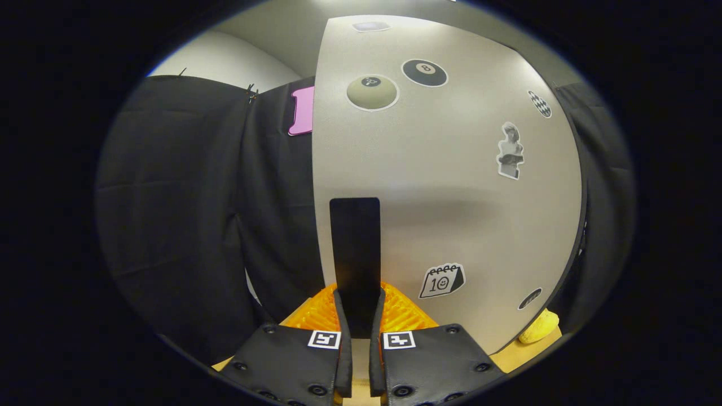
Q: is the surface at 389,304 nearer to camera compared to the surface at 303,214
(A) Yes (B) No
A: A
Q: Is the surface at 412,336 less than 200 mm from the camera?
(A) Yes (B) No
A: A
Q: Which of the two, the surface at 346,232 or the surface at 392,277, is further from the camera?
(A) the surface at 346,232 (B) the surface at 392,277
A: B
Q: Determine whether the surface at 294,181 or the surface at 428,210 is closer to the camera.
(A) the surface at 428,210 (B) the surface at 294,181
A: A
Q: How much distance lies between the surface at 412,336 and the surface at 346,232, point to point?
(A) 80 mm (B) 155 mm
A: A
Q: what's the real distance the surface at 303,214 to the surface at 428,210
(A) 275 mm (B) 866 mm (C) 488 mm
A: C
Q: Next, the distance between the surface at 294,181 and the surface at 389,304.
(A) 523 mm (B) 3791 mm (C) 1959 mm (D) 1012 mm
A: A
